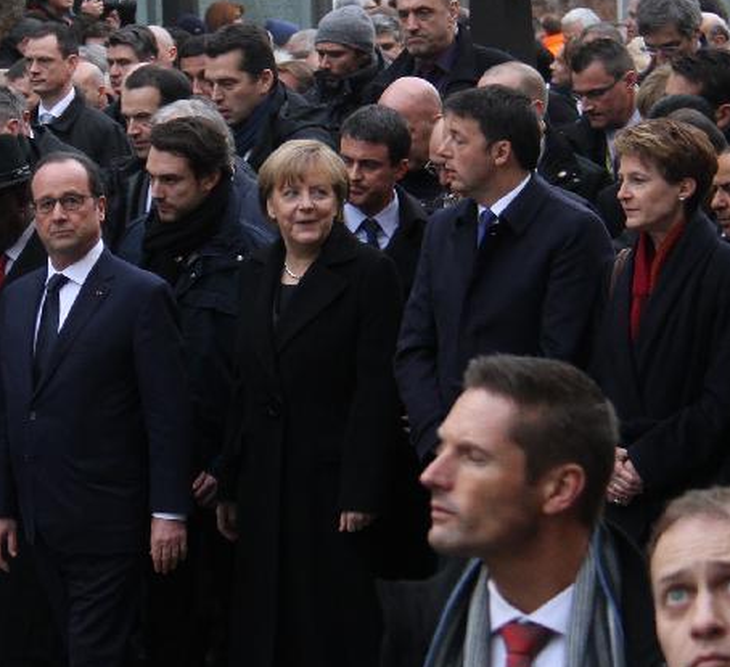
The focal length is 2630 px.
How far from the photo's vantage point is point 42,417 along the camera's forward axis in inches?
315

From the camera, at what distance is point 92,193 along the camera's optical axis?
804cm

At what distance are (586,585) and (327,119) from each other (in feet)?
22.9

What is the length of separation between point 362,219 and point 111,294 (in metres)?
1.26

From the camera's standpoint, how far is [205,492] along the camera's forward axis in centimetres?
853

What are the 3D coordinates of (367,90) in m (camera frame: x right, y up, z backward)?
(0.01, 1.05, -11.38)

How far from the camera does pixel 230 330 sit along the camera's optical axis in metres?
8.81

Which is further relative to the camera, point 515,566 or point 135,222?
point 135,222

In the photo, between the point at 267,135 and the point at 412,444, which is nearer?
the point at 412,444

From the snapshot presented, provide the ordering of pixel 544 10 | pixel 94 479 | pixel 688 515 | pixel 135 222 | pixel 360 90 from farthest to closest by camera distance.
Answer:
1. pixel 544 10
2. pixel 360 90
3. pixel 135 222
4. pixel 94 479
5. pixel 688 515

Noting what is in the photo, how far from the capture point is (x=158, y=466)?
26.2 ft

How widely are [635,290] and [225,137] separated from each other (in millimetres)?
1701

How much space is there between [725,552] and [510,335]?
4.24 metres

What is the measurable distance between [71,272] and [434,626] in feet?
12.5

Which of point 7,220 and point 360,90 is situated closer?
point 7,220

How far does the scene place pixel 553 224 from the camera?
806 centimetres

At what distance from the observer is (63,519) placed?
7.93 m

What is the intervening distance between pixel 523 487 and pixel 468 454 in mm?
114

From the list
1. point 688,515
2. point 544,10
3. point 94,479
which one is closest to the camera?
point 688,515

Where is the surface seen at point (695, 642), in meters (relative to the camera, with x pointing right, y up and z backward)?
(0.46, -0.43, -3.71)

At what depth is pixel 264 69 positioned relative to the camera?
10.9m

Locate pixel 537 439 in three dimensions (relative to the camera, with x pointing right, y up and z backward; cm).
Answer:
(30, -18, -451)

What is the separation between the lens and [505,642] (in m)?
4.43
